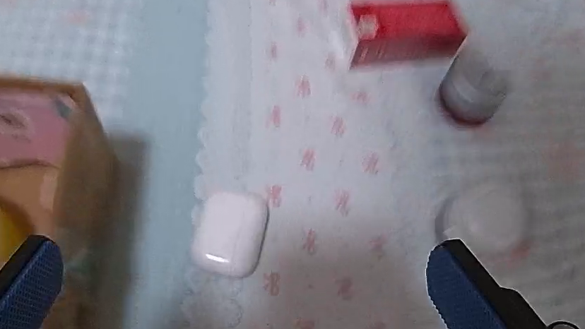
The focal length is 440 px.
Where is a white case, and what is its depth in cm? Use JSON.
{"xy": [229, 234], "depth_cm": 23.3}
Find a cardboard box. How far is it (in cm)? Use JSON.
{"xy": [78, 181], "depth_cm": 20.8}
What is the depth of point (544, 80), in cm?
32.4
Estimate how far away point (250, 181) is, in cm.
25.8
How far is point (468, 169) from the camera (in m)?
0.27
